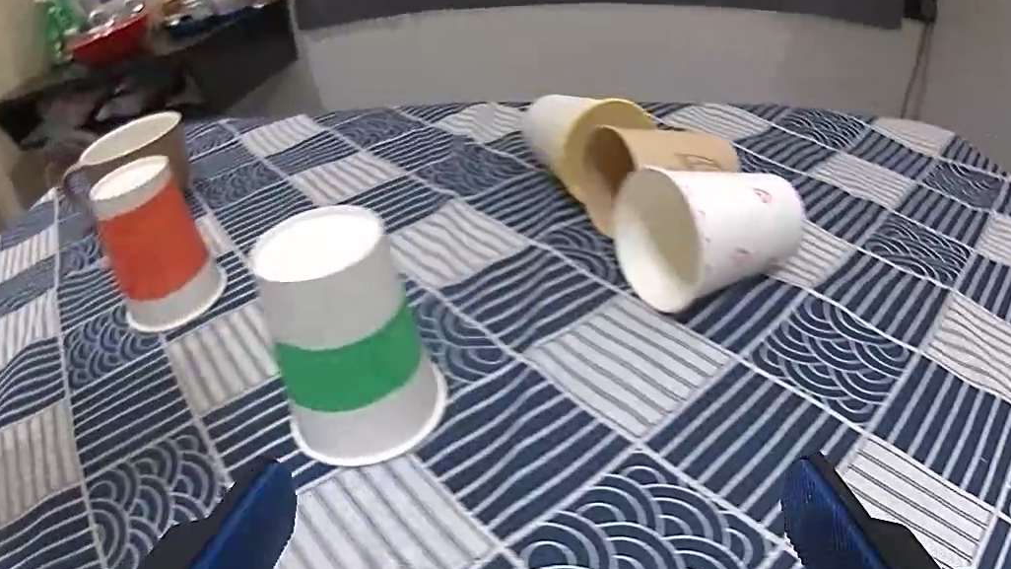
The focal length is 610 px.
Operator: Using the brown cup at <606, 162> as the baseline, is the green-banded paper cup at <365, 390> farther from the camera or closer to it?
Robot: closer
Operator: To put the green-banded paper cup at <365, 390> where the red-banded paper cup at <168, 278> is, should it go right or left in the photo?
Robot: left
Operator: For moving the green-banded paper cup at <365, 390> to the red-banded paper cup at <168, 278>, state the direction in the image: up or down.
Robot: up
